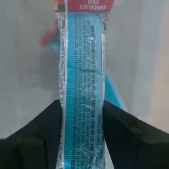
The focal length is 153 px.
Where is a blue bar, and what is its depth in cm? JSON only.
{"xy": [82, 89], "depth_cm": 9.3}
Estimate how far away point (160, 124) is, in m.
0.170
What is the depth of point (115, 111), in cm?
8.5
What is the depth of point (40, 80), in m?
0.148
